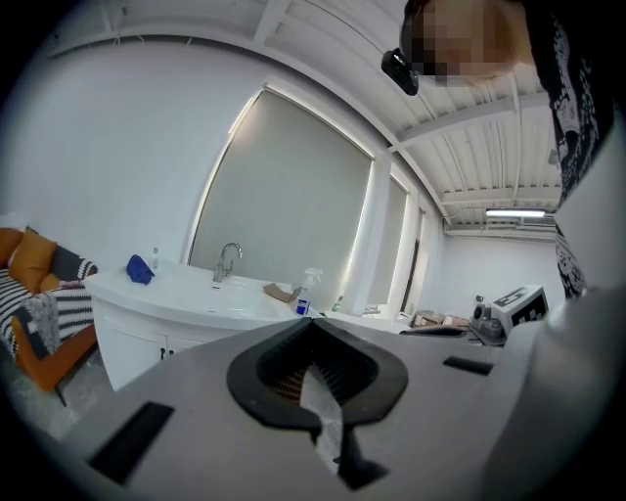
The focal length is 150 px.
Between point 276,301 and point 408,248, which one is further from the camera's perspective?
point 408,248

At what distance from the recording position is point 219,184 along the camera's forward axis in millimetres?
961

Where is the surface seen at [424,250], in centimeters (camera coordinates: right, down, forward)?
(239.3, 5.1, 265.2)

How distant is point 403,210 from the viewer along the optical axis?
7.537 feet

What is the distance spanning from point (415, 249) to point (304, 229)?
2.608 meters

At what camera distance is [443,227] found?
10.383 feet

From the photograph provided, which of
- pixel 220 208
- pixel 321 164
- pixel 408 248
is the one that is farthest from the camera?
pixel 408 248

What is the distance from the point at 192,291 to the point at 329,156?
1676 mm

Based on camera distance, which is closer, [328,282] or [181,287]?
[181,287]

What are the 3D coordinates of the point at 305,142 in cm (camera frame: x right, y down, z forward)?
(-5.3, -106.3, 128.9)

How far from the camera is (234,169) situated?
1002 millimetres

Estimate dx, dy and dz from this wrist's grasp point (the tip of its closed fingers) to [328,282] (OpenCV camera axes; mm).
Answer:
(176, 309, 1443)

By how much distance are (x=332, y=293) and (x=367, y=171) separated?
5.313 ft

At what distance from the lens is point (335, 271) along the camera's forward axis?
1.593m

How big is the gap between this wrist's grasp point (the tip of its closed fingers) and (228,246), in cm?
85.4

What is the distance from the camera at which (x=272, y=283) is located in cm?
102.3

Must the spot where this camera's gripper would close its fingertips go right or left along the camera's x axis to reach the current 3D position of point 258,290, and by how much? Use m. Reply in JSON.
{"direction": "left", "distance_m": 0.351}

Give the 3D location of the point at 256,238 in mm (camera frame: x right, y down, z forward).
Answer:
(-434, -82, 1140)

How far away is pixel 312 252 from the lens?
1425mm

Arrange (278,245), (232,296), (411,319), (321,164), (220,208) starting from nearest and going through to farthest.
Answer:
(232,296) < (220,208) < (278,245) < (321,164) < (411,319)

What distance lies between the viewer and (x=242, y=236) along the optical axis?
1080 millimetres

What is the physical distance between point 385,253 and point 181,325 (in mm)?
2308

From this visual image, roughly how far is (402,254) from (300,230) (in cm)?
186.1

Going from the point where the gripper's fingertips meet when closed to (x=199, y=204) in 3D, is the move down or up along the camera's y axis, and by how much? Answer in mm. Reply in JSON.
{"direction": "up", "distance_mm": 358}

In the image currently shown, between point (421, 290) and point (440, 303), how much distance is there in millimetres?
1301

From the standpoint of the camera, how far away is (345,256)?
1664 millimetres

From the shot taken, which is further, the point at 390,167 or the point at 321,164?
the point at 390,167
